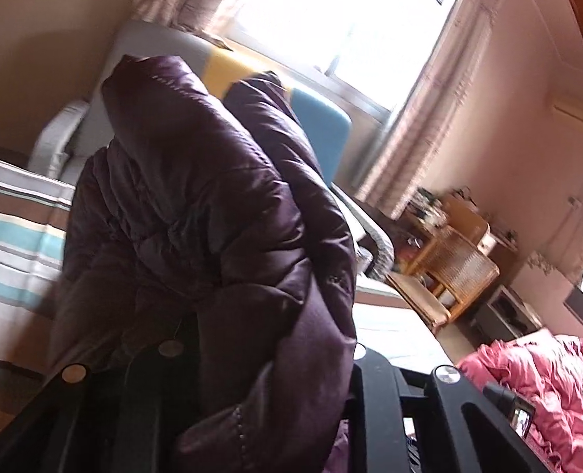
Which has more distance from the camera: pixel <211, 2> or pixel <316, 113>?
Pixel <316, 113>
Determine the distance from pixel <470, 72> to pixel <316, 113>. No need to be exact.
3 feet
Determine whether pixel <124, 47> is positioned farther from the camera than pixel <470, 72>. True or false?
False
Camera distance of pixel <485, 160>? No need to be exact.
7 feet
